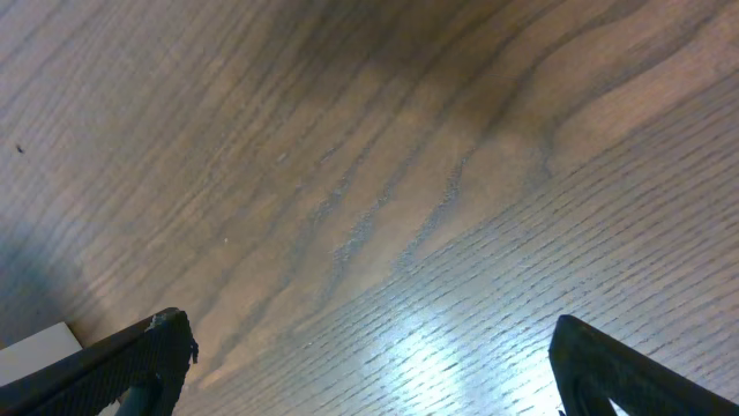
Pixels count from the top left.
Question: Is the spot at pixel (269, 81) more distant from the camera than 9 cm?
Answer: yes

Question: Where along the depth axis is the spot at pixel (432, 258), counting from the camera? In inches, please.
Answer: The depth is 6.7 in.

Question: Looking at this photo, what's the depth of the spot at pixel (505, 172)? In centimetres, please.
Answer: Estimated at 15.6 cm.

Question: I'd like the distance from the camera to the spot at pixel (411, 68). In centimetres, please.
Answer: The spot at pixel (411, 68) sits about 15.7 cm away.

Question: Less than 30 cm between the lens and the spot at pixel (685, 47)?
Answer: yes

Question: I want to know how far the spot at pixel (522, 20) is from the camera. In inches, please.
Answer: Roughly 5.7 in from the viewpoint.

